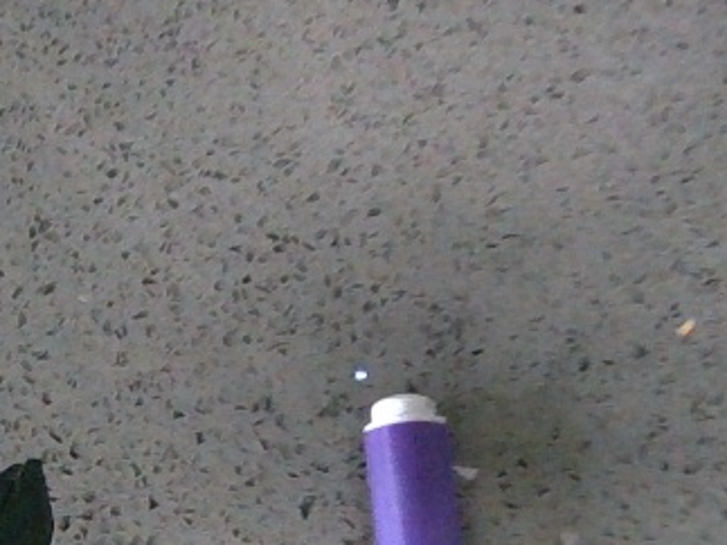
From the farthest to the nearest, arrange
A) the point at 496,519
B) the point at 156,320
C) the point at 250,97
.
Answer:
1. the point at 250,97
2. the point at 156,320
3. the point at 496,519

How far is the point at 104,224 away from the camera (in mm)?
217

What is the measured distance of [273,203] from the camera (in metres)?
0.215

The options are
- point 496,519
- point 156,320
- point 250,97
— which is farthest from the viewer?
point 250,97

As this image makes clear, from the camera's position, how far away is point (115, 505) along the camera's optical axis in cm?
18.9

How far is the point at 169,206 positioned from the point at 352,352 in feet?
0.192

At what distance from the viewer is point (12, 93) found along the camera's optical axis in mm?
233

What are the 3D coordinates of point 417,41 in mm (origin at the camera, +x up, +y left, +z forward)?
(57, -13, 228)

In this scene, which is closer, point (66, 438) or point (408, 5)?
point (66, 438)

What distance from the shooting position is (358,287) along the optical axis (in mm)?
206

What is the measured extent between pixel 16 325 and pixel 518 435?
0.117 meters

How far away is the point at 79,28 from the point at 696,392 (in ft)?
0.582

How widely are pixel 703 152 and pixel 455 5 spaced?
7.0cm

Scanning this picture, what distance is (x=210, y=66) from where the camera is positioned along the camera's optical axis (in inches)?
9.09

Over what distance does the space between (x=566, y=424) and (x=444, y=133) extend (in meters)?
0.074

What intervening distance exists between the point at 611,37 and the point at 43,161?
14.3cm

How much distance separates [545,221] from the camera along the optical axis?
207 mm

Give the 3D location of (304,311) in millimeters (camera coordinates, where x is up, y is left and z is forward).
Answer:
(-9, 13, 205)

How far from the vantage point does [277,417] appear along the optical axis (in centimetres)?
19.6

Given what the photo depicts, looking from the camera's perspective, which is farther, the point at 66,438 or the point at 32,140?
the point at 32,140

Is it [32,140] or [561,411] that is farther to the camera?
[32,140]

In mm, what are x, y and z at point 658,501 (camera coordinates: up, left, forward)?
(-46, -59, 182)

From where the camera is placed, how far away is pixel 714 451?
18.5 centimetres
